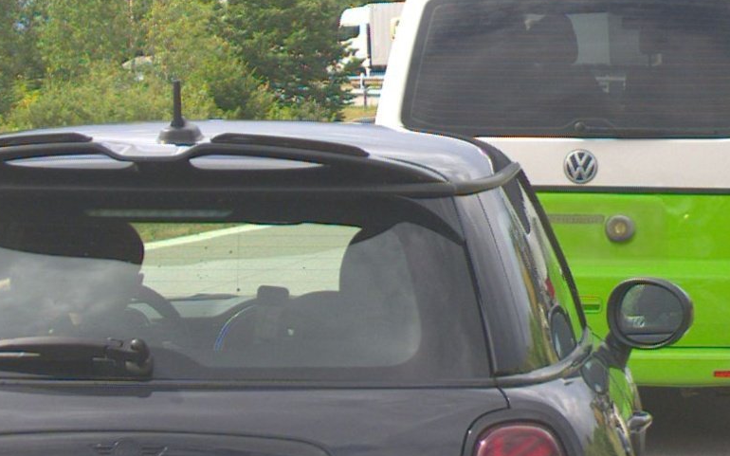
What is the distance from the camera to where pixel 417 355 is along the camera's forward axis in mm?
5297

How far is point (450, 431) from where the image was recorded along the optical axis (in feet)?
17.2

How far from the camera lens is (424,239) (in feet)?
17.4

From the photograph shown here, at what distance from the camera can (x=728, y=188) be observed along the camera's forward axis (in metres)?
12.5

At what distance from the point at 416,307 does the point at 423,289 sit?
129mm

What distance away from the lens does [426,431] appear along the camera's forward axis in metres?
5.25

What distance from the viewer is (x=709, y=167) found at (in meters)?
12.5

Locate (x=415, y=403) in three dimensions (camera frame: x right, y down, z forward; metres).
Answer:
(0.08, 0.28, 5.29)

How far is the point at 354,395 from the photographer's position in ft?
17.4

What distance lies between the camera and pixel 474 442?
17.3ft

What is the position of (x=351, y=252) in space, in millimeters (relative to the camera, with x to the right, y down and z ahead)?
(-23, 41, 5408)

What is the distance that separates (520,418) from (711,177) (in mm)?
7288

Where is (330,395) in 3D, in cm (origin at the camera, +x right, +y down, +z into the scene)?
(-6, 27, 528)

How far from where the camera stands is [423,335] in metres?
5.38
